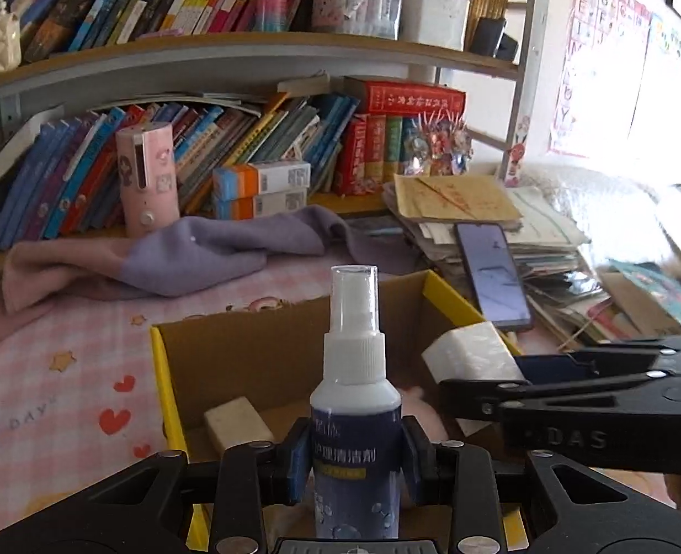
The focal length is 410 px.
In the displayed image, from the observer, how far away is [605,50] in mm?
1022

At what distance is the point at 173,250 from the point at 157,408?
21.8 cm

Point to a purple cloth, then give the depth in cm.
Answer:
(204, 255), 51.7 cm

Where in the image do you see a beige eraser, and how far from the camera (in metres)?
(237, 423), 0.308 metres

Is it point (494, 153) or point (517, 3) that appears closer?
point (517, 3)

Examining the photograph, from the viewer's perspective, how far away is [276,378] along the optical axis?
0.344 meters

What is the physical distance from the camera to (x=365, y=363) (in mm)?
121

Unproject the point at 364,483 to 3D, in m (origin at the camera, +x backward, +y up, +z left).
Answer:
(-0.115, -0.063, -0.007)

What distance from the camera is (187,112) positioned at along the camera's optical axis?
569 millimetres

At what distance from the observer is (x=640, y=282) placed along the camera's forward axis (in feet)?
1.422

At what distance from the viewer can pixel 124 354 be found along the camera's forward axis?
41.0 centimetres

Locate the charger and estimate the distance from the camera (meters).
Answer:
[469,354], 0.192 meters

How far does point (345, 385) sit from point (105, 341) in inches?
16.39

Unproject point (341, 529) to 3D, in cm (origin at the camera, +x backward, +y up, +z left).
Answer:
(-11.6, -8.1, 0.0)

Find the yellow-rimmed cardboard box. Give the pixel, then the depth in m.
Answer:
(163, 365), 0.246 m

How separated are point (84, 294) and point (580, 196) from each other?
116.6 centimetres

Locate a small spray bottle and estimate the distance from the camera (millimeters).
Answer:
(356, 421), 115 millimeters

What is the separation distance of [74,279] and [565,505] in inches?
22.46

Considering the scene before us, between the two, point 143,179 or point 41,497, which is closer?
point 41,497

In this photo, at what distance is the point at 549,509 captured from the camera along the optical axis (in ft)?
0.207

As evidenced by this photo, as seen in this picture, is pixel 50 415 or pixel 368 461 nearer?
pixel 368 461

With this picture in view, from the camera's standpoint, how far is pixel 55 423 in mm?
316
